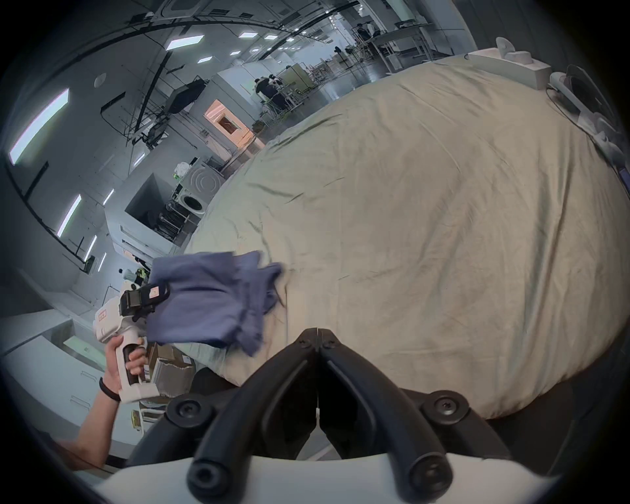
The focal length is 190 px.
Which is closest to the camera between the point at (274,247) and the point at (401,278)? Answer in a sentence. The point at (401,278) is the nearer one.
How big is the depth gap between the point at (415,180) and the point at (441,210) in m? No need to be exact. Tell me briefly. Roughly 0.04m.
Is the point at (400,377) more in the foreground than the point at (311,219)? yes
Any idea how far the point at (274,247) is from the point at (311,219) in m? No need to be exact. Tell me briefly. Best guess: 0.09m.
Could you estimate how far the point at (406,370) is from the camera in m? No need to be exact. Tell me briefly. About 0.14m from the camera.
